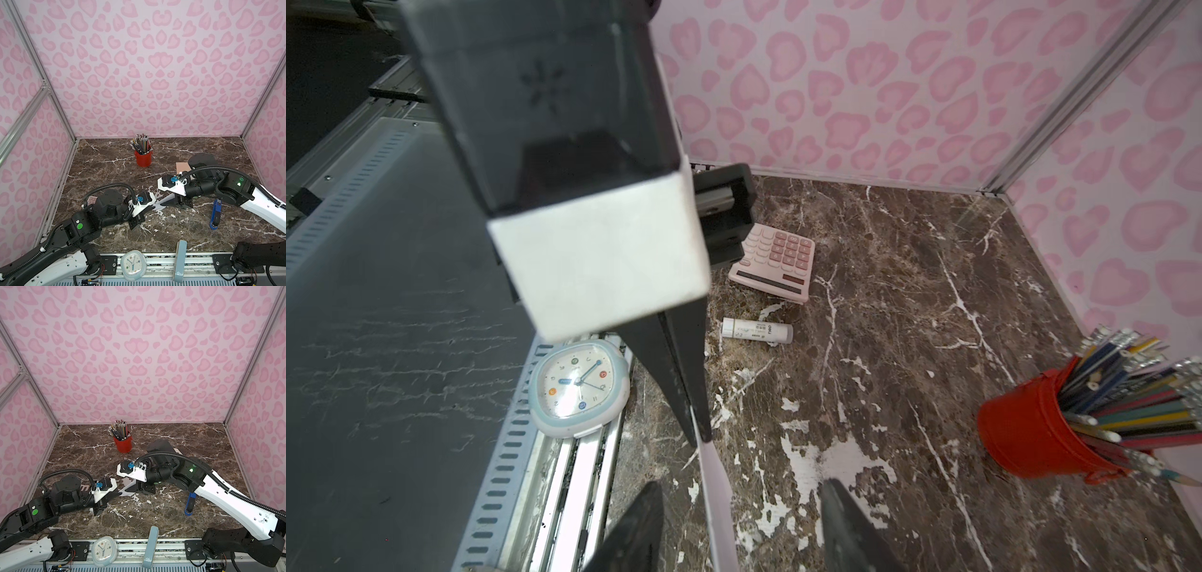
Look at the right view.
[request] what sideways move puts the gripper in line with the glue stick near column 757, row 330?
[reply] For the glue stick near column 757, row 330: 1.0 inches right.
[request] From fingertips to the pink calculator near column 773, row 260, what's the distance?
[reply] About 16.5 inches straight-line.
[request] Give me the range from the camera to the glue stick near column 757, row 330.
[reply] Around 17.2 inches.
